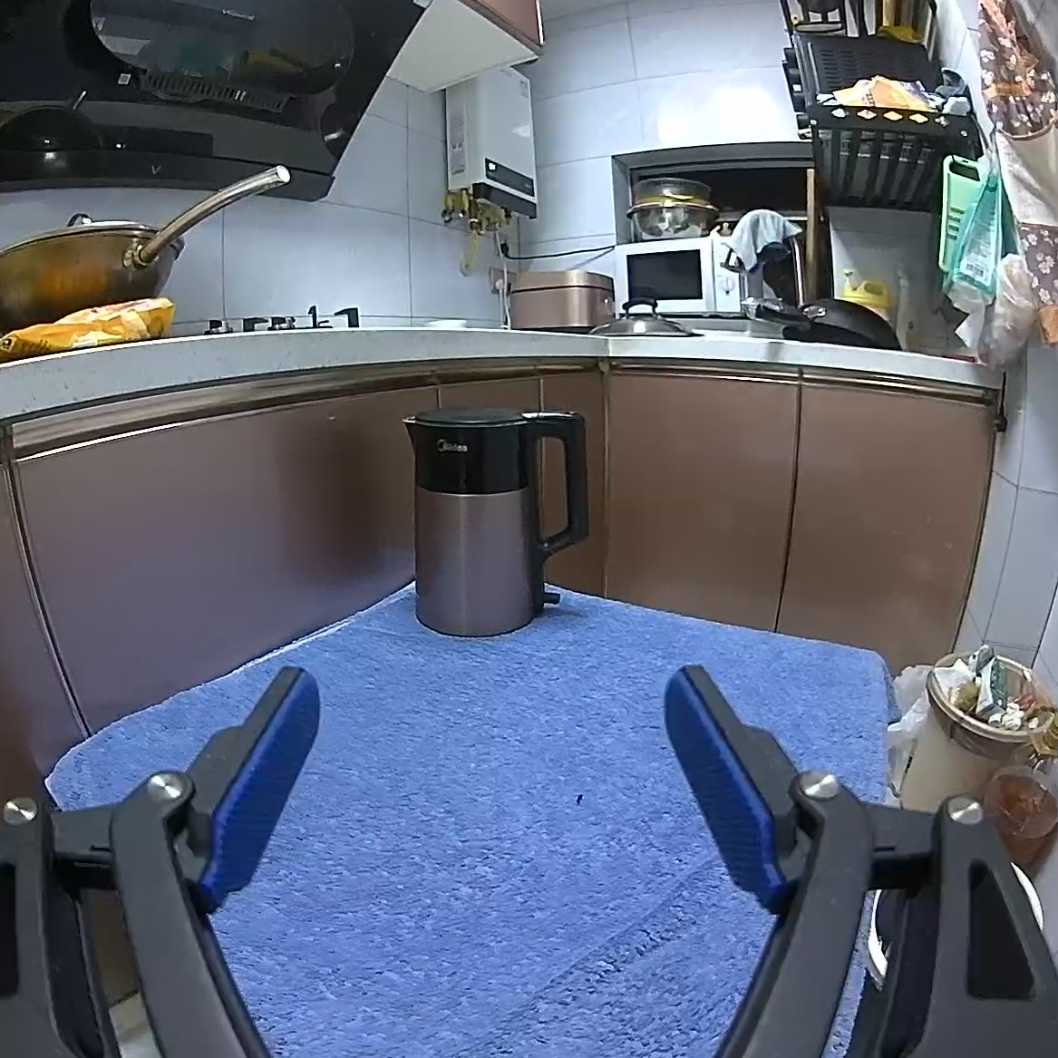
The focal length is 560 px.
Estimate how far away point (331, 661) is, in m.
0.564
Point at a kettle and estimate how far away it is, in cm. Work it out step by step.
Location: (482, 552)
Edge pixels: (415, 525), (588, 515)
Span in the image = √((588 - 415)² + (525 - 515)²) = 173 px
Real span ≈ 19.4 cm
Distance from the camera = focal length × real span / span in the image = 560 × 19.4 / 173 = 62.8 cm
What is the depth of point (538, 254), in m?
1.806
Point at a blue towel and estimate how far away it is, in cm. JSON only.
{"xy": [492, 892], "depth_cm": 28.5}
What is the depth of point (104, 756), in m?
0.367
